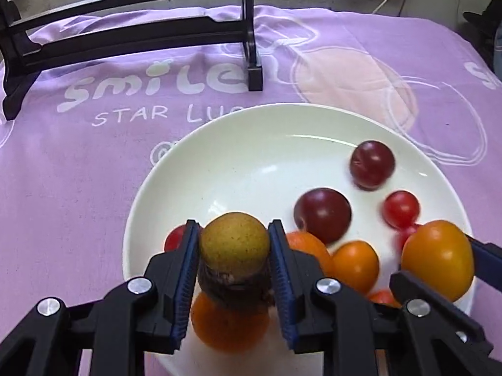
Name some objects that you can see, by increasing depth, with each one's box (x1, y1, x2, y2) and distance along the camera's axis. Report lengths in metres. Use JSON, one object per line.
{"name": "red cherry tomato", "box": [164, 224, 186, 252], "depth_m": 0.178}
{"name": "red cherry tomato", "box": [395, 223, 419, 254], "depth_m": 0.190}
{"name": "red cherry tomato", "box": [382, 190, 420, 229], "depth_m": 0.199}
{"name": "red cherry tomato", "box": [349, 140, 395, 190], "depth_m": 0.220}

